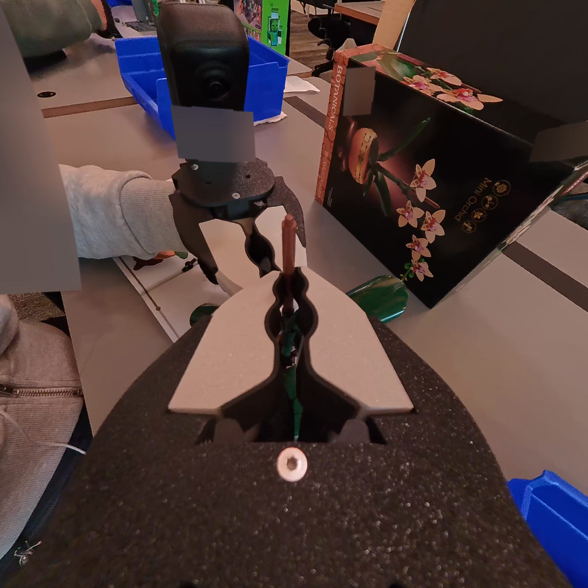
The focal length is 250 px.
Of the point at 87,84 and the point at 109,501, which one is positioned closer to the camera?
the point at 109,501

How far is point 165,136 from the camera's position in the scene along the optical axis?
0.51 metres

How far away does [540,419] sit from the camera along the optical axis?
0.26 meters

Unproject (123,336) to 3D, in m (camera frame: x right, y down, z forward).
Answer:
(-0.188, 0.047, 0.272)

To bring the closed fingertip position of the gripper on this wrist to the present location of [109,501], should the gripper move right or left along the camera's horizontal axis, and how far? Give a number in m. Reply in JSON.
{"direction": "left", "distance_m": 0.034}

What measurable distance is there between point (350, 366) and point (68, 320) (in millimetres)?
338

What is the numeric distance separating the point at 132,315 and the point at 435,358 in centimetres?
35.3

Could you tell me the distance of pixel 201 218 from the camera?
0.17 meters

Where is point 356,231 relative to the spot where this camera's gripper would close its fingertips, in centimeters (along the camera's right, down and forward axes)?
(9.7, -8.5, 23.2)

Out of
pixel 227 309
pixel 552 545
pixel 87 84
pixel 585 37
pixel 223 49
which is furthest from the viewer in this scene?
pixel 87 84

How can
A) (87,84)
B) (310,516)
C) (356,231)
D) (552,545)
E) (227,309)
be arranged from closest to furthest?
(310,516)
(227,309)
(552,545)
(356,231)
(87,84)

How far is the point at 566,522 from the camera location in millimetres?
138

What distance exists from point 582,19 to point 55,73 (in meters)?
1.00

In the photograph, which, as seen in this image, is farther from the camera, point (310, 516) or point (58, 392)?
point (58, 392)

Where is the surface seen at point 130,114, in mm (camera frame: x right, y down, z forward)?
(-365, -402, 552)

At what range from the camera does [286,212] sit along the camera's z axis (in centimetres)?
18.6

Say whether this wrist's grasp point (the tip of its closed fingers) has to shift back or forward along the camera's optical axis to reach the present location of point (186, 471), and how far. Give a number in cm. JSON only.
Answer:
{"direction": "back", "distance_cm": 9.5}

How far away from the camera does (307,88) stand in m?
0.69

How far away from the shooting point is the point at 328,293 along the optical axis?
0.350 ft

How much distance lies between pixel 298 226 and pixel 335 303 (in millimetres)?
98

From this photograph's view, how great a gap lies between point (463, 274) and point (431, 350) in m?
0.09

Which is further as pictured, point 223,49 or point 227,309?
point 223,49

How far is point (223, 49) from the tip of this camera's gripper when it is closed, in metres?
0.12

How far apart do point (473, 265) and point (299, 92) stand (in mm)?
714

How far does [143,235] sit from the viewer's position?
266 mm

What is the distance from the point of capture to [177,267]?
323 millimetres

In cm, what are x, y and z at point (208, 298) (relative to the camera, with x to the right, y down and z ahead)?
(-10.5, 0.5, 30.3)
